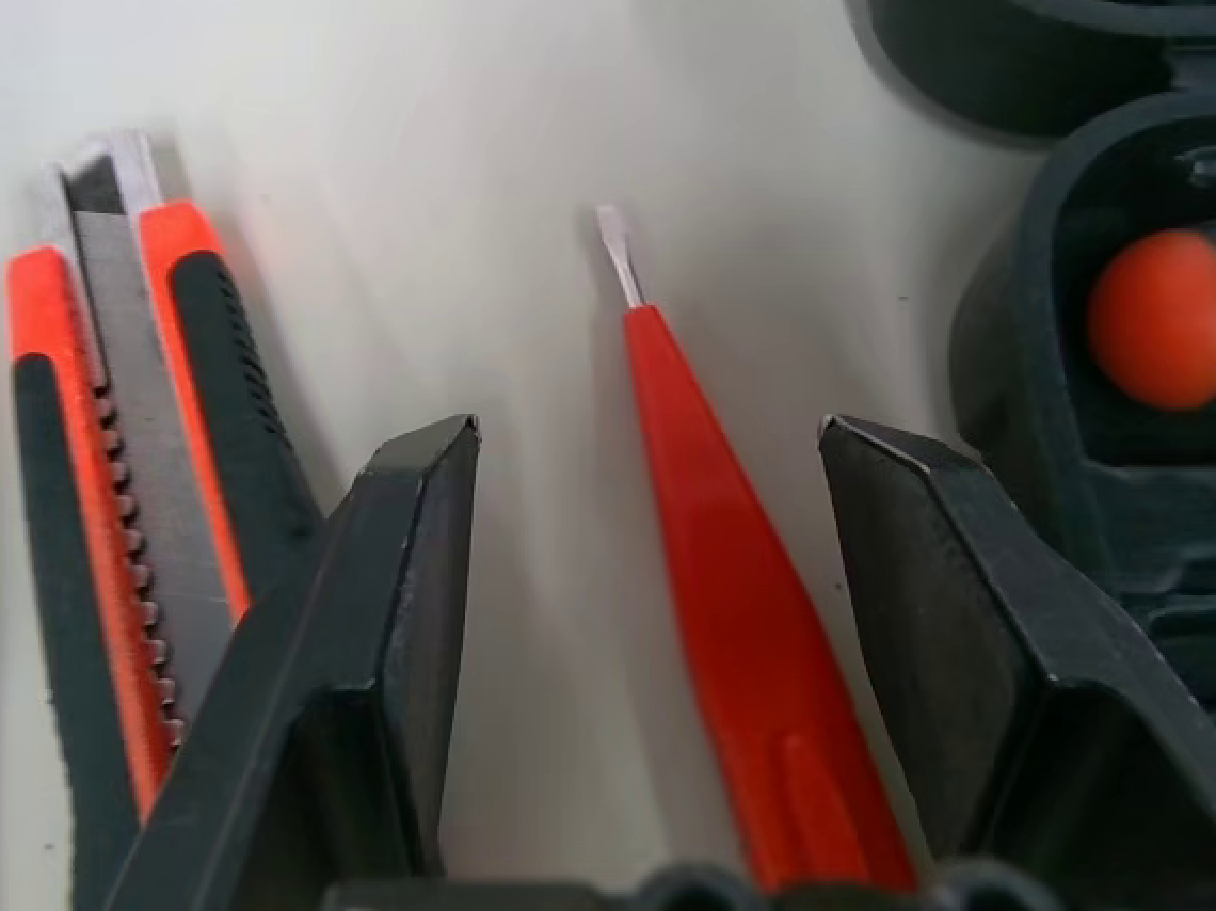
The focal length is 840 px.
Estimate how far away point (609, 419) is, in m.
0.114
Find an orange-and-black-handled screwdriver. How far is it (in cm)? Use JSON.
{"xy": [813, 816], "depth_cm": 9.2}
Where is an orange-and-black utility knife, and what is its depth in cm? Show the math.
Position in the image: (169, 506)
Endpoints: (27, 528), (309, 493)
Apparent size = sqrt((309 - 27)^2 + (528 - 493)^2) = 284 px
Physical size ≈ 3.4 cm
Distance from the camera = focal length * physical size / apparent size = 840 * 3.4 / 284 = 10.1 cm
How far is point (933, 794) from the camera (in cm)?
7.6
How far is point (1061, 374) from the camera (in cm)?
8.8
